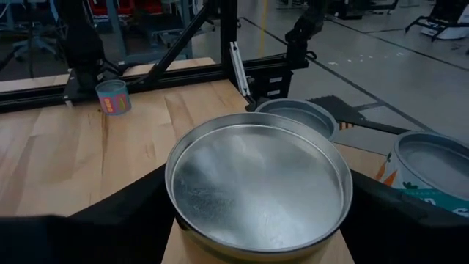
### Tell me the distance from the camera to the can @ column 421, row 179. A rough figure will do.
15 cm

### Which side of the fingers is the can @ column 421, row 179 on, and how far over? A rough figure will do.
right: 10 cm

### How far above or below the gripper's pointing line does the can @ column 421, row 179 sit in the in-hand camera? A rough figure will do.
down: 2 cm

